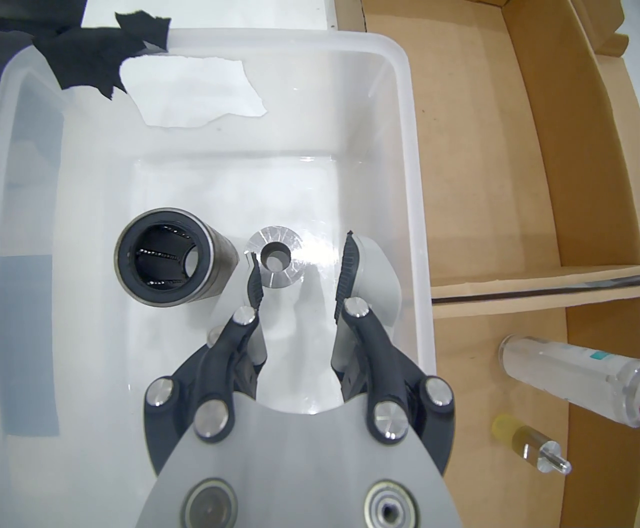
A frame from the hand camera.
In this image, the depth of the fat sleeve @ 169,255 is roughly 15.1 centimetres.
Going straight from the fat sleeve @ 169,255 to the spot at 282,302 covers 8.8 centimetres.
Between the spot at 148,292 and the spot at 282,302, the one that comes first in depth is the spot at 148,292.
From the viewpoint of this photo, the spot at 526,437 is 16.6 centimetres away.
